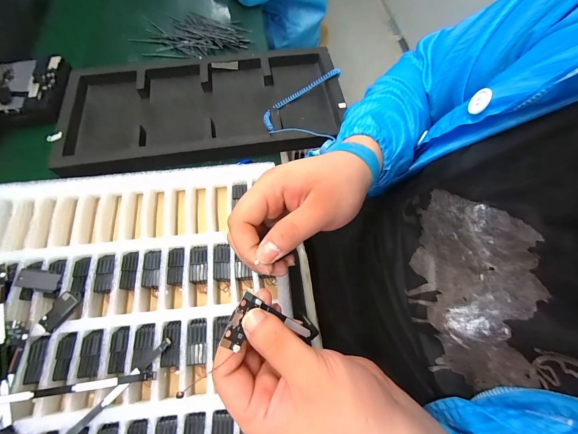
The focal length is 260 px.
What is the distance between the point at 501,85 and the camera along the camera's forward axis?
0.206m

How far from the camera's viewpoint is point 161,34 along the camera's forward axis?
1.865 feet

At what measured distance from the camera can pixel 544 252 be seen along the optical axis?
0.585 feet

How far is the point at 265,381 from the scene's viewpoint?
0.178 metres

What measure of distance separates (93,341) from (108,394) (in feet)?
0.170

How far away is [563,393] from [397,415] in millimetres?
96

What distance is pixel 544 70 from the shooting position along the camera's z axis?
17.7 cm

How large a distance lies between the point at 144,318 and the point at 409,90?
38.3 cm

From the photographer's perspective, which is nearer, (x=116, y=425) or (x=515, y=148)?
(x=515, y=148)

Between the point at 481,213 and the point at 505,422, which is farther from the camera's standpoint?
the point at 481,213

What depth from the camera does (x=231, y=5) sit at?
0.617 metres

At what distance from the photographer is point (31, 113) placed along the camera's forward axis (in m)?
0.468

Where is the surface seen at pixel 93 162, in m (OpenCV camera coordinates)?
(-0.297, -0.083, 0.401)

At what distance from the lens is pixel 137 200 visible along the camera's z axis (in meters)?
0.336

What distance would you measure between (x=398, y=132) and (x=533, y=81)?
10.1 cm

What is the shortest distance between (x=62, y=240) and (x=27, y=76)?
16.31 inches

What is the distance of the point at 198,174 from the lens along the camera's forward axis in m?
0.328

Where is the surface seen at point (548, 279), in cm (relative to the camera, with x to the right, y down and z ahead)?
(17.2, 4.2, 17.5)

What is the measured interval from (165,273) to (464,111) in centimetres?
33.0

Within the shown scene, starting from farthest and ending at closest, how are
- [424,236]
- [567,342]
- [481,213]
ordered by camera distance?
[424,236]
[481,213]
[567,342]

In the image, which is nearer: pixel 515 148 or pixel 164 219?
pixel 515 148

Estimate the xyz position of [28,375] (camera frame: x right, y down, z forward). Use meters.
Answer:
(-0.249, 0.151, 0.252)

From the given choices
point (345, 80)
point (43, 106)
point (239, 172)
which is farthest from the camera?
point (345, 80)
